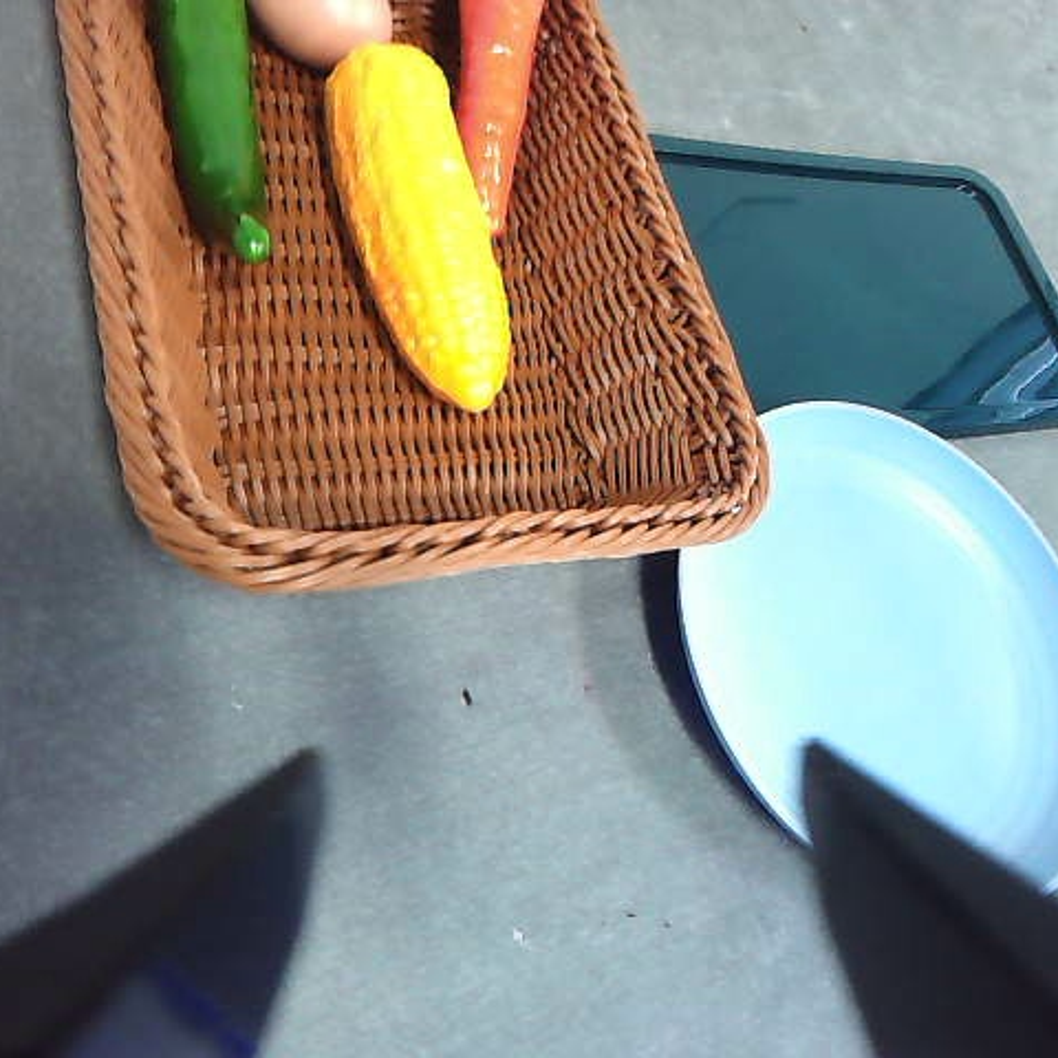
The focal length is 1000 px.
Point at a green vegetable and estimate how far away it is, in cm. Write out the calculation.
Location: (208, 113)
Endpoints: (172, 135), (258, 126)
Span in pixels = sqrt((258 - 172)^2 + (135 - 126)^2) = 86 px
Physical span: about 2.7 cm
Depth = focal length * physical span / span in pixels = 1000 * 2.7 / 86 = 31.4 cm
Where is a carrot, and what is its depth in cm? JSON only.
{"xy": [494, 91], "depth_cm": 37.5}
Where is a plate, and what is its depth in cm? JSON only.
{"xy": [902, 640], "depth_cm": 40.7}
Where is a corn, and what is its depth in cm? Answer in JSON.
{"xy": [419, 221], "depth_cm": 32.4}
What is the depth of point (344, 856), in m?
0.28
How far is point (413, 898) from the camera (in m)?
0.29
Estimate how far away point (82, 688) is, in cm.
27.5
